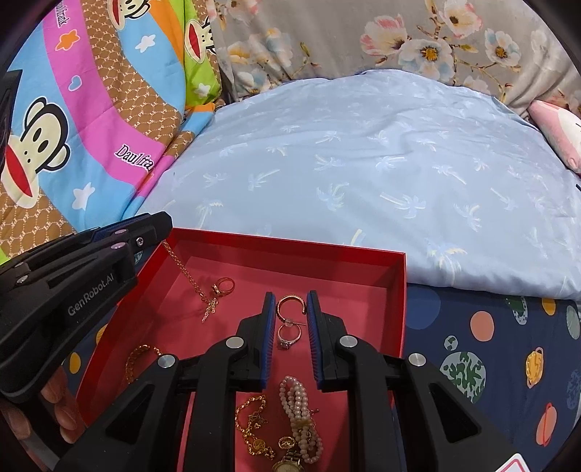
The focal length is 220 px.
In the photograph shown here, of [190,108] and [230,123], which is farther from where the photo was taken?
[190,108]

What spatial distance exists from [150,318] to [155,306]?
0.052 feet

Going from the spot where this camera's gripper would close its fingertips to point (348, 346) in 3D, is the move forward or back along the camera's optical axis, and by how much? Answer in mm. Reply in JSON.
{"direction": "back", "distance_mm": 56}

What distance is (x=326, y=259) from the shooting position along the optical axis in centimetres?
18.6

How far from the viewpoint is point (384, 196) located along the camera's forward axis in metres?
0.22

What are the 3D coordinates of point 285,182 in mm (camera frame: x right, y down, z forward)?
(-8, -77, 273)

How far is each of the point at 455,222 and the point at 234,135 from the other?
0.44 meters

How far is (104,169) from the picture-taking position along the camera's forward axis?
0.32 metres

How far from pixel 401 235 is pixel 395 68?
81.0cm

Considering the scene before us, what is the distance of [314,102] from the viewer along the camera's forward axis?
1.779 ft

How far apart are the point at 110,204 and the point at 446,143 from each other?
58.9 centimetres

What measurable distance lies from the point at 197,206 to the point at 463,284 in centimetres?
31.2

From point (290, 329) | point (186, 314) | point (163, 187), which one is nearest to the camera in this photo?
point (290, 329)

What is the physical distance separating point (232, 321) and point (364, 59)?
0.92 metres

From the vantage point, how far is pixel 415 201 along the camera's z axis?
211mm

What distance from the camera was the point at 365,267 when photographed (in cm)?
17.7

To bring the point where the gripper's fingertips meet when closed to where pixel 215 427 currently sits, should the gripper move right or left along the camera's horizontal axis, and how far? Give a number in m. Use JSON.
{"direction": "left", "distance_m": 0.020}

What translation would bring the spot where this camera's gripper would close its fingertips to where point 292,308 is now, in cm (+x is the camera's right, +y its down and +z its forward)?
(0.0, 2.0, 6.5)

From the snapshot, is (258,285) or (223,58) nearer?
(258,285)

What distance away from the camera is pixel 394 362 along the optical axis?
0.227ft

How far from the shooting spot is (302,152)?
0.32 metres

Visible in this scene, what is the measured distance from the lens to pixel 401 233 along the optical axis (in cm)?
18.6

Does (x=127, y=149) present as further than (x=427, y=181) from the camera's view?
Yes

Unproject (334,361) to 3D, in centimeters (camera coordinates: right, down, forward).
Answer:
(1.5, 4.1, 7.1)

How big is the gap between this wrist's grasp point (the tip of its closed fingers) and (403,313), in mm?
69

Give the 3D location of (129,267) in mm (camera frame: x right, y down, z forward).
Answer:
(-64, 9, 72)

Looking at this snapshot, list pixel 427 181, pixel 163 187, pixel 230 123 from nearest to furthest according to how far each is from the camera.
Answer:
pixel 427 181 → pixel 163 187 → pixel 230 123
